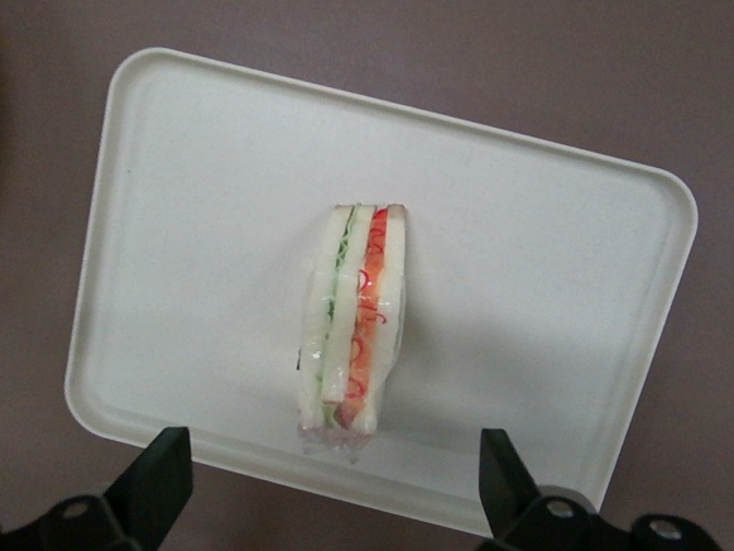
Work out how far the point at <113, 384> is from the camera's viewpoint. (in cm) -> Its depth is about 35.1 cm.
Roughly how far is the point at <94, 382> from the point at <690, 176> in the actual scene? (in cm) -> My estimate is 42.3 cm.
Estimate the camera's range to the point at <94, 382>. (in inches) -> That's 13.8 in.
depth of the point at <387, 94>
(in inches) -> Its depth is about 12.2 in.
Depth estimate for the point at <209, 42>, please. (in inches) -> 12.4 in.
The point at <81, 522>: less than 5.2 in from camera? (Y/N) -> Y
